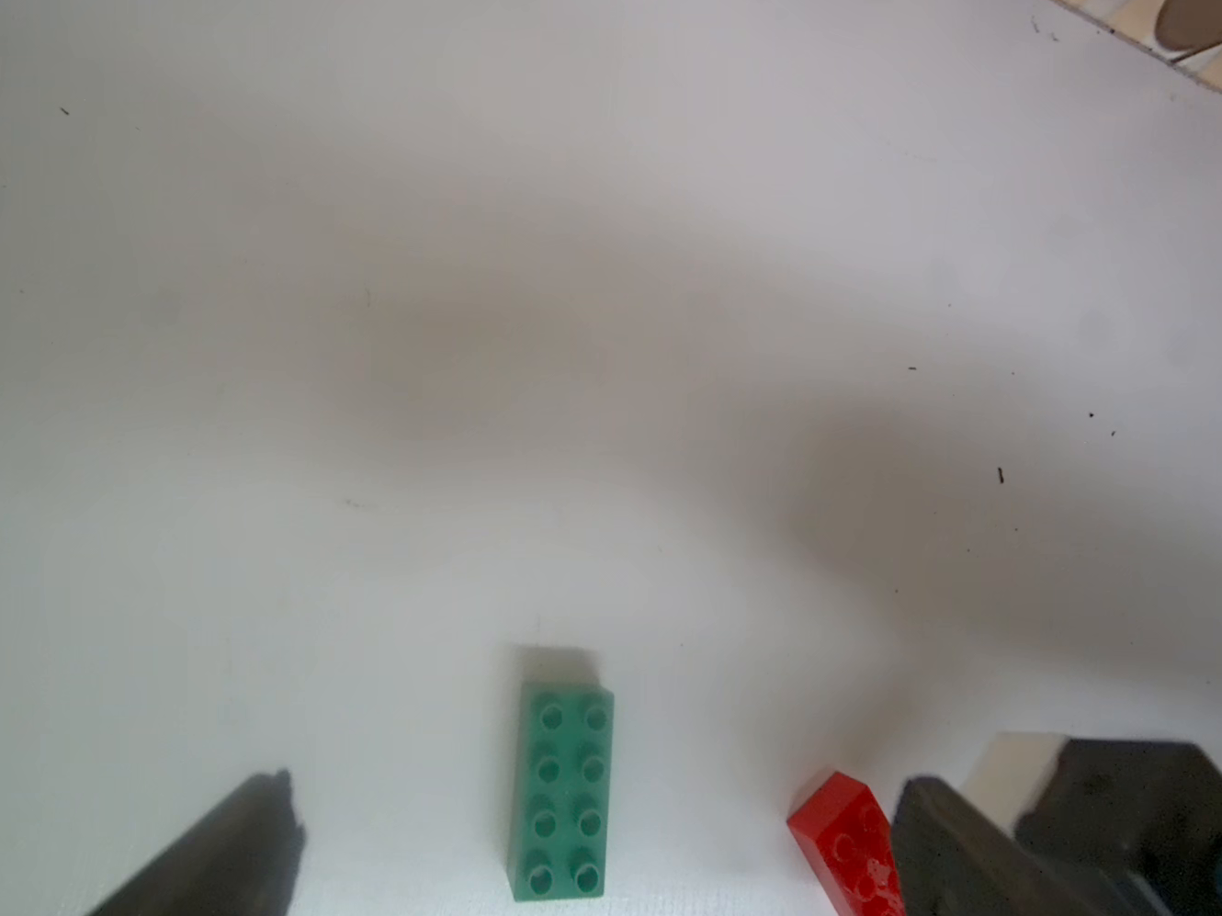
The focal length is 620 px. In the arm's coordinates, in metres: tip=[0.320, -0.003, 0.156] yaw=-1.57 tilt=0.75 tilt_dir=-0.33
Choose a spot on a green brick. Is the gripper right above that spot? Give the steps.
Green brick: pixel (559, 793)
Spot straight below the gripper: (485, 693)
Offset right in the image ≈ 0.025 m
Offset up in the image ≈ -0.031 m
Image right, in the arm's axes = (cos(yaw), sin(yaw)) = (cos(-1.57), sin(-1.57)) = (0.001, -1.000)
Image up, in the arm's axes = (-sin(yaw), cos(yaw)) = (1.000, 0.001)
Move = offset right × image right + offset up × image up = 0.025 × (0.001, -1.000) + (-0.031) × (1.000, 0.001) = (-0.031, -0.025) m
New position = tip + move = (0.320, -0.003) + (-0.031, -0.025) = (0.289, -0.028) m
Distance to move = √((-0.031)² + (-0.025)²) = 0.040 m
Lined up (within 0.02 m)? 0.040 ≥ 0.02, so no
